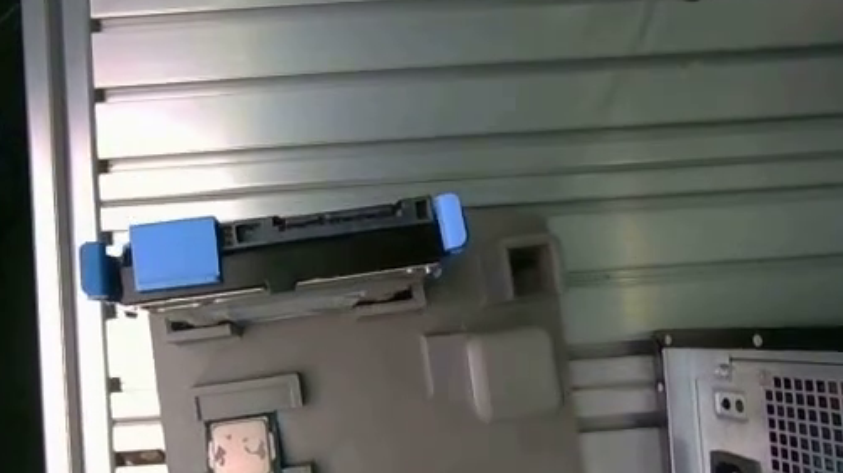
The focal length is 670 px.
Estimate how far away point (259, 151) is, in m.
0.364
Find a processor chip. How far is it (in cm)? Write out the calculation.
Position in the image: (239, 441)
Opposite edges: (209, 455), (274, 448)
Span in pixels = √((274 - 209)² + (455 - 448)²) = 65 px
Actual span ≈ 3.3 cm
Depth = focal length × actual span / span in pixels = 670 × 3.3 / 65 = 34.0 cm
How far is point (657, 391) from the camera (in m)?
0.361
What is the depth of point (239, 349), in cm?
35.1
